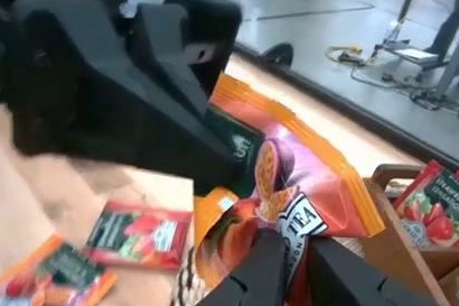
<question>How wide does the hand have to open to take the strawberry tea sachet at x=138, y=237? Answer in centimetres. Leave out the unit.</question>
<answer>7.5</answer>
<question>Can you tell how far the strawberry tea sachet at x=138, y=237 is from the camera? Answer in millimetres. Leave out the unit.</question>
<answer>300</answer>
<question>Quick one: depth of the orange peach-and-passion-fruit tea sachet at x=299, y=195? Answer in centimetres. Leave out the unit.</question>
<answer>10.2</answer>
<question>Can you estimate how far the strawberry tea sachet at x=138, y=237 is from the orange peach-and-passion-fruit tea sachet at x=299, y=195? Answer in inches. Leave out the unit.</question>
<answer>9.1</answer>
